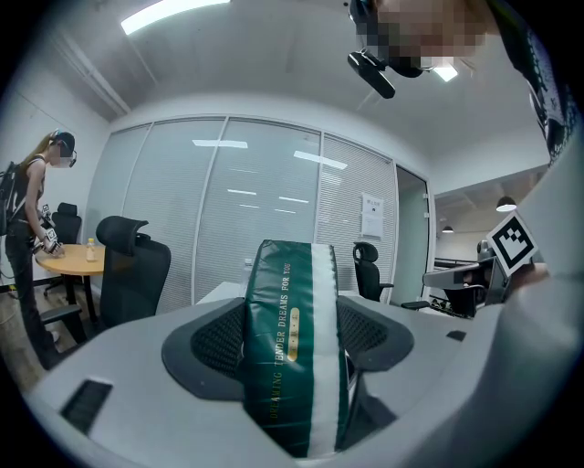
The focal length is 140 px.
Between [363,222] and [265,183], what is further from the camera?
[363,222]

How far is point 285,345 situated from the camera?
6.8 centimetres

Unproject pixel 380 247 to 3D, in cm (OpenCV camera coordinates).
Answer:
(102.9, 16.4, 143.6)

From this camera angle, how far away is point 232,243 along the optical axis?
1.17 m

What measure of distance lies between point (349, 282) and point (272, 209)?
107.8cm

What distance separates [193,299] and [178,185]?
1120mm

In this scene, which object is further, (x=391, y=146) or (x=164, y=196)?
(x=391, y=146)

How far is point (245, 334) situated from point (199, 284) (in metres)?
1.38

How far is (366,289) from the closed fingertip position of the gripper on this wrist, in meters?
1.14

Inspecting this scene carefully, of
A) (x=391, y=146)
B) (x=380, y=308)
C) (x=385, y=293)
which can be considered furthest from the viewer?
(x=391, y=146)

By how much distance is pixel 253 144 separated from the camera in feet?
4.11

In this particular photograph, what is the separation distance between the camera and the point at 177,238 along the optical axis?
108.1 cm

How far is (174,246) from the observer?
1.07 m

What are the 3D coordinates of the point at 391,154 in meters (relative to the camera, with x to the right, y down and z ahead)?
(1.437, -1.127, 1.577)

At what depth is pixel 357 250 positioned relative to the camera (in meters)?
1.15

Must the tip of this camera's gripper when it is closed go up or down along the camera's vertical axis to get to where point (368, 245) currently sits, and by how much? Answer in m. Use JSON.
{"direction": "down", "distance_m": 0.043}

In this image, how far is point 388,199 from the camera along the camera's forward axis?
1.50 meters

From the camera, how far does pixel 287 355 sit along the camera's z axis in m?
0.07

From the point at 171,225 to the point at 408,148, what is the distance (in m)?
3.42

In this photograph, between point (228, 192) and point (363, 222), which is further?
point (363, 222)

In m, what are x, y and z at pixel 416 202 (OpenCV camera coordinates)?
(2.094, -0.513, 1.813)

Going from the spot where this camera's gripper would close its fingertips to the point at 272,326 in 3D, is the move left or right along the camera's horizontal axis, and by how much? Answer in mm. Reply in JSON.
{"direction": "left", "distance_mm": 20}

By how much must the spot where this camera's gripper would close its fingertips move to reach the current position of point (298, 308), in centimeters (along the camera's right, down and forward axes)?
(-0.3, -0.4, -2.7)

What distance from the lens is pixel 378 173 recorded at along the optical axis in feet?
4.91

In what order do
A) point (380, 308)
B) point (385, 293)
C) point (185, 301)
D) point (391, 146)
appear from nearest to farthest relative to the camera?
point (380, 308)
point (185, 301)
point (385, 293)
point (391, 146)

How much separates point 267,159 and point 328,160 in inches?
25.86

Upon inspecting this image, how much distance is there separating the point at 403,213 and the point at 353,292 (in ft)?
5.55
